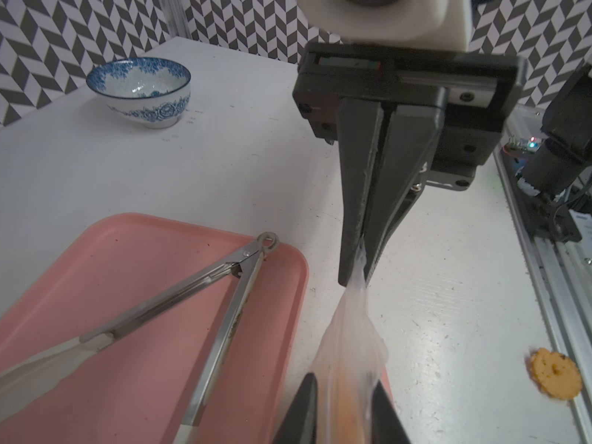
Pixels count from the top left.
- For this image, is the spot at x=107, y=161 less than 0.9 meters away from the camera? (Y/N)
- Y
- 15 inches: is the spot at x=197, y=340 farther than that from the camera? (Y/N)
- N
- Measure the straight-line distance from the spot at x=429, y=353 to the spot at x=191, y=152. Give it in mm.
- Roughly 399 millimeters in a straight line.
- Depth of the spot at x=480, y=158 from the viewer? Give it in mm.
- Estimated at 126 millimeters.
